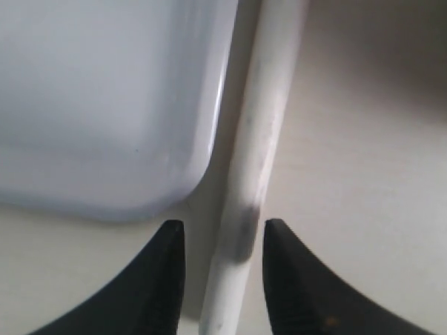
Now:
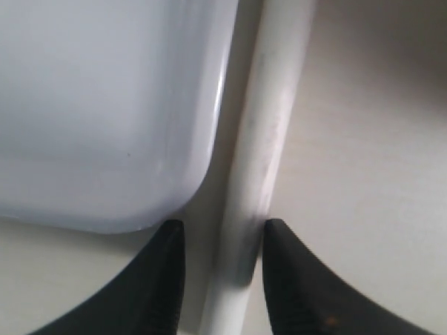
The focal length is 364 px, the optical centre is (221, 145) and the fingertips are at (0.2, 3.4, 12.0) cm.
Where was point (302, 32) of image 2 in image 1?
[293, 41]
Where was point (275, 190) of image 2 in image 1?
[270, 184]
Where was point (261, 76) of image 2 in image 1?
[257, 80]
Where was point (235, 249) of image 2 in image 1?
[233, 236]
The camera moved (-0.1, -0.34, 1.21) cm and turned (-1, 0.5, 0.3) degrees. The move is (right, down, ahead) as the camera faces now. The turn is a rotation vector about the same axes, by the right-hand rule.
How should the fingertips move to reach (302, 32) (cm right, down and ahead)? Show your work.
Match in image 1: (293, 41)
Lens distortion: small
Without the rotation = (293, 41) rotated by (1, -0.5, -0.3) degrees = (290, 34)
Shift in x = 290 - 302 = -12 px
Pixels from centre = 290 - 221 = 69 px
Depth = (focal length × move right - pixels from centre × move ahead) / shift = (364 × (-0.1) - 69 × 1.21) / (-12) = (-36.4 - 83.49) / (-12) = -119.89 / (-12) = 10.0 cm
Right of the camera = (x - centre x) × depth / focal length = (302 - 221) × 10.0 / 364 = 2.2 cm
Down from the camera = (y - centre y) × depth / focal length = (32 - 145) × 10.0 / 364 = -3.1 cm
Offset = (right, down, depth) - fingertips = (2.2, -3.1, 10.0) - (0.2, 3.4, 12.0) = (2.0, -6.5, -2.0) cm
Between the fingers? no
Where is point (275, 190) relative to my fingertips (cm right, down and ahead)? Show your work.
Match in image 1: (270, 184)
Lens distortion: small
Without the rotation = (270, 184) rotated by (1, -0.5, -0.3) degrees = (267, 177)
Shift in y = 177 - 190 = -13 px
Pixels from centre = 177 - 145 = 32 px
Depth = (focal length × move down - pixels from centre × move ahead) / shift = (364 × (-0.34) - 32 × 1.21) / (-13) = (-123.76 - 38.72) / (-13) = -162.48 / (-13) = 12.5 cm
Right of the camera = (x - centre x) × depth / focal length = (275 - 221) × 12.5 / 364 = 1.9 cm
Down from the camera = (y - centre y) × depth / focal length = (190 - 145) × 12.5 / 364 = 1.5 cm
Offset = (right, down, depth) - fingertips = (1.9, 1.5, 12.5) - (0.2, 3.4, 12.0) = (1.7, -1.9, 0.5) cm
Between the fingers? maybe
